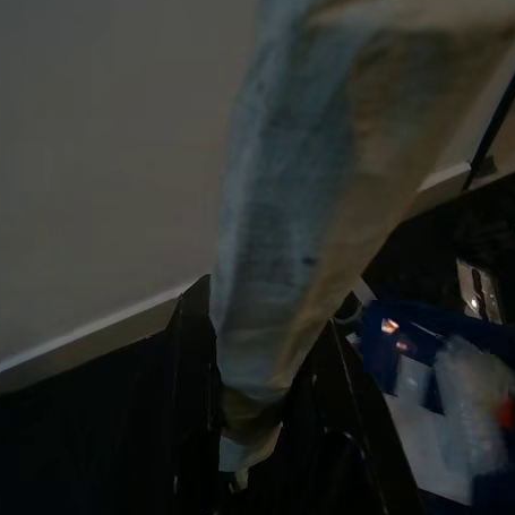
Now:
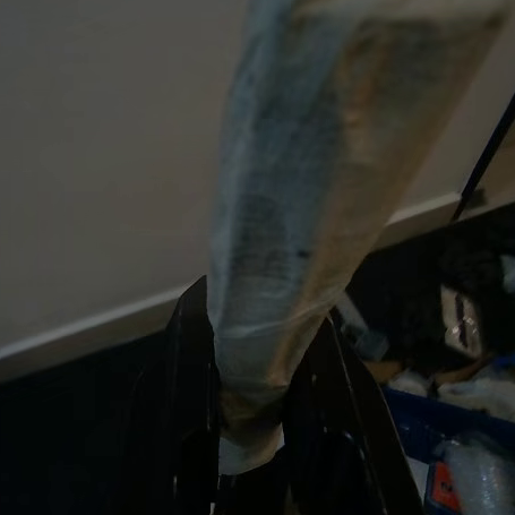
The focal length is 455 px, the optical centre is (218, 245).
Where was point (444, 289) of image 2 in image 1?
[459, 262]
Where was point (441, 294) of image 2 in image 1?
[458, 268]
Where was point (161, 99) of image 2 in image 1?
[157, 90]
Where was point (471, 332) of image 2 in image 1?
[490, 304]
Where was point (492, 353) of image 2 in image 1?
[513, 325]
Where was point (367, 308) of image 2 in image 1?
[382, 288]
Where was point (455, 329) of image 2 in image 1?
[474, 303]
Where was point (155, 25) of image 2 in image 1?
[145, 13]
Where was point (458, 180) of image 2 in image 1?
[467, 149]
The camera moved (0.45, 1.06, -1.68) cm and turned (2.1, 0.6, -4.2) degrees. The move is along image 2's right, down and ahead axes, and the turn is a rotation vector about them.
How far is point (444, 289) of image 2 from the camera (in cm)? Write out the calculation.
Match in image 1: (459, 262)
Lens distortion: small
With the camera's turn undone = (459, 262) rotated by (-2.1, -0.6, 4.2) degrees = (451, 296)
Shift in x = 451 - 444 = 7 px, too small to triangulate
Depth by eye ≈ 77.6 cm
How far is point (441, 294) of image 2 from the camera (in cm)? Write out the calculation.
Match in image 1: (458, 268)
Lens distortion: small
With the camera's turn undone = (458, 268) rotated by (-2.1, -0.6, 4.2) degrees = (450, 302)
Shift in x = 450 - 441 = 9 px, too small to triangulate
Depth by eye ≈ 76.1 cm
